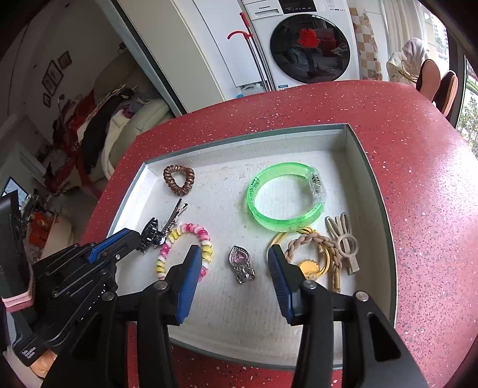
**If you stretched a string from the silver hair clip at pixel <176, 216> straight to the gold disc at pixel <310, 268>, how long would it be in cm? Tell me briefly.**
They're about 15.6 cm apart.

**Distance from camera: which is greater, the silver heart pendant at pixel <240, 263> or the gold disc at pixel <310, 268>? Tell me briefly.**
Probably the silver heart pendant.

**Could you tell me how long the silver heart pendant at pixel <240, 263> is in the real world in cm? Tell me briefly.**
Roughly 3.2 cm at its longest.

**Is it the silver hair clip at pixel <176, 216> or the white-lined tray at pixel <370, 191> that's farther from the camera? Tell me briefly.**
the silver hair clip

